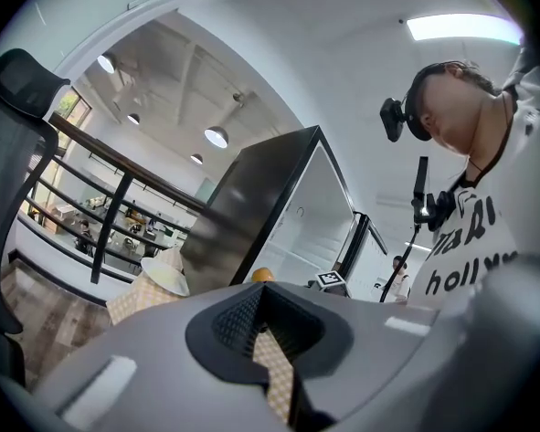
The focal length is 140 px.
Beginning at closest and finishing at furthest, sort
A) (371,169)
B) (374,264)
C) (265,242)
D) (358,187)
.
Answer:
1. (265,242)
2. (374,264)
3. (358,187)
4. (371,169)

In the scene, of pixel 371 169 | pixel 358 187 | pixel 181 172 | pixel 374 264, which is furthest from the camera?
pixel 181 172

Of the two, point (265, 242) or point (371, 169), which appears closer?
point (265, 242)

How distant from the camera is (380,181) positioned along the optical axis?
3.03m

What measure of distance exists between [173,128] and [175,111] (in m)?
0.76

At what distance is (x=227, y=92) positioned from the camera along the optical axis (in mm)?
2490

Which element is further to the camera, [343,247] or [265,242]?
[343,247]

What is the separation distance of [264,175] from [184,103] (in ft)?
16.20

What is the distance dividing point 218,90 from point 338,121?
9.284 ft

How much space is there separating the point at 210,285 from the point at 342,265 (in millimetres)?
441

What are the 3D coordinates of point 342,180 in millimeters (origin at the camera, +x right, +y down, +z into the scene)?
(204, -100, 359)

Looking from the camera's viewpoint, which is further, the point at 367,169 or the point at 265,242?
the point at 367,169

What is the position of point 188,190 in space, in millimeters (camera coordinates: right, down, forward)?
(-3377, -1071, 5177)

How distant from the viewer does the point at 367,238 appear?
0.49 meters

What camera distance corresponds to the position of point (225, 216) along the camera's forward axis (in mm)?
309

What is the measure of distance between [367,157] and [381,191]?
4.479 feet

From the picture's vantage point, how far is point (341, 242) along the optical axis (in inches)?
19.12

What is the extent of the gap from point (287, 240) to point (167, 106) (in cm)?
556.7

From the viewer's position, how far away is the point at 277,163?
274mm

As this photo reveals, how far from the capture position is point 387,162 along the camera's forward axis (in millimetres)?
2460

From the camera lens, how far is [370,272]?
1.793 feet

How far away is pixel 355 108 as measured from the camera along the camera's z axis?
6.247ft

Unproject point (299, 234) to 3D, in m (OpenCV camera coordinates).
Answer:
(0.132, 0.083, 0.612)
